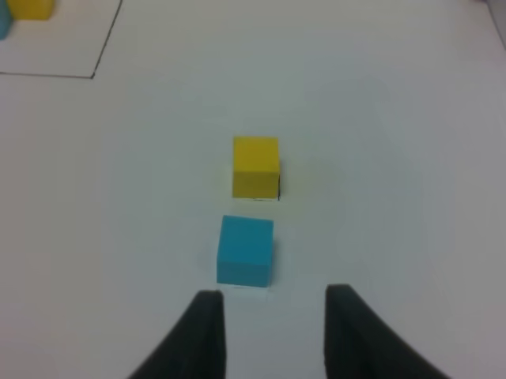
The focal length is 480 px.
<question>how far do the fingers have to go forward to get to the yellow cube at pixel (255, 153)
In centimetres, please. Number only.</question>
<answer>30.2</answer>
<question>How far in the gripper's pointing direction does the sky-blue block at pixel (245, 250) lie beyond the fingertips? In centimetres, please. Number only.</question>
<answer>22.0</answer>
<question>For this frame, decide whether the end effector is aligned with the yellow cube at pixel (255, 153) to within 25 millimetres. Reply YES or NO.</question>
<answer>NO</answer>
